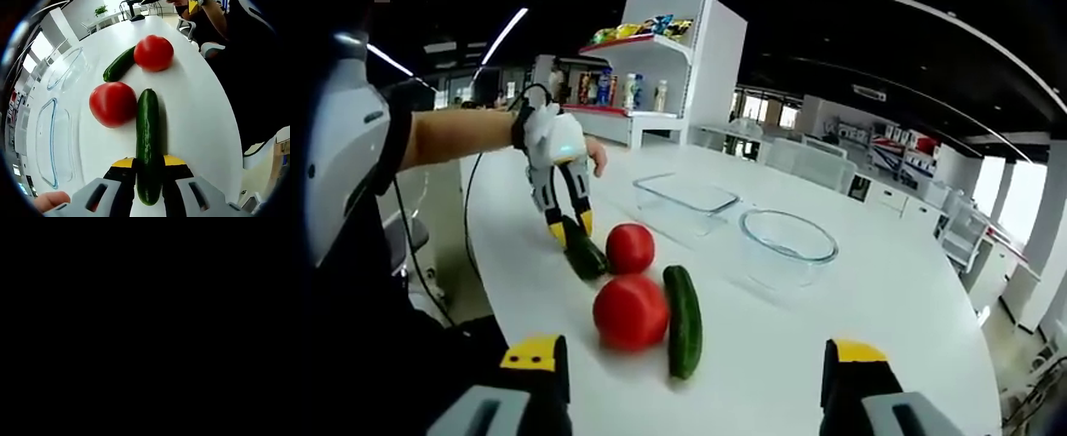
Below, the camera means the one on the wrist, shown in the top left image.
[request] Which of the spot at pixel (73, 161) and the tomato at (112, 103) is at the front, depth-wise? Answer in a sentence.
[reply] Of the spot at pixel (73, 161) and the tomato at (112, 103), the shallower in depth is the tomato at (112, 103).
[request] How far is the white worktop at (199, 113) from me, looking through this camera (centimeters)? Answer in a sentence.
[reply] The white worktop at (199, 113) is at a depth of 14.1 cm.
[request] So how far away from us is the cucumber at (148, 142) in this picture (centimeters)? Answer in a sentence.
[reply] The distance from the camera to the cucumber at (148, 142) is 10.5 cm.
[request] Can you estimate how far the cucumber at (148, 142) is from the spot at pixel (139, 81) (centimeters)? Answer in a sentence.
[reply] The 3D distance between the spot at pixel (139, 81) and the cucumber at (148, 142) comes to 12.1 cm.
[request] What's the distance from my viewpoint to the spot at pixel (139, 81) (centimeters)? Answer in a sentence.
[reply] From the viewpoint of this photo, the spot at pixel (139, 81) is 18.1 cm away.
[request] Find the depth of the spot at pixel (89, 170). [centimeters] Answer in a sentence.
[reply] From where the picture was taken, the spot at pixel (89, 170) is about 12.7 cm away.
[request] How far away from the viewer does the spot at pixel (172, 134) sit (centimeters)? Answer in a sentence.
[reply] From where the picture was taken, the spot at pixel (172, 134) is about 13.6 cm away.
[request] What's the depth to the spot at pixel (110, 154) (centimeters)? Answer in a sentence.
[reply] The depth of the spot at pixel (110, 154) is 13.6 cm.
